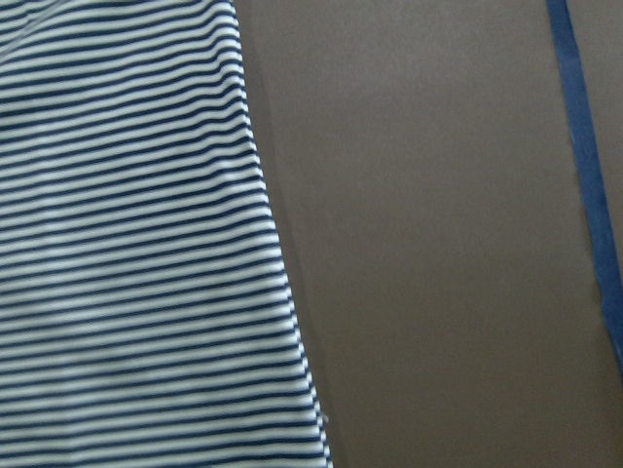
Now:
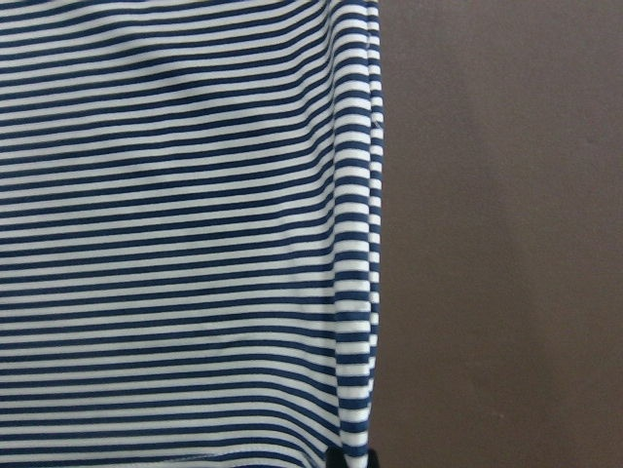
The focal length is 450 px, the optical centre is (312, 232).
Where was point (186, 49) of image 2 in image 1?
[105, 323]
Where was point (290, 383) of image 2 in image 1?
out of view
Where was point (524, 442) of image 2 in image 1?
out of view
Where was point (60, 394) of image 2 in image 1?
out of view
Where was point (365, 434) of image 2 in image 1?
out of view
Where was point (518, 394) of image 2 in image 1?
out of view
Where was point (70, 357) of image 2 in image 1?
out of view
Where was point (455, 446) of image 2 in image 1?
out of view
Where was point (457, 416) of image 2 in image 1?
out of view
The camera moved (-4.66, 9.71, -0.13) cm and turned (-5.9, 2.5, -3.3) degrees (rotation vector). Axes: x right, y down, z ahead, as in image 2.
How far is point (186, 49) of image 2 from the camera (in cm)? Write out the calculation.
Same point in image 1: (105, 323)
Lens distortion: small
With the camera's turn undone = (105, 323) rotated by (5.9, -2.5, 3.3) degrees = (80, 264)
Parallax in y = 264 - 49 = 215 px
Pixels from centre = 264 - 232 = 32 px
Depth = (focal length * move down - pixels from centre * move ahead) / parallax = (450 * 9.71 - 32 * (-0.13)) / 215 = (4369.5 - (-4.16)) / 215 = 4373.66 / 215 = 20.3 cm
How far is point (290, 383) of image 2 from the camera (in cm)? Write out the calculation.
Same point in image 1: out of view, so can't triangulate
Estimated depth: about 17.9 cm
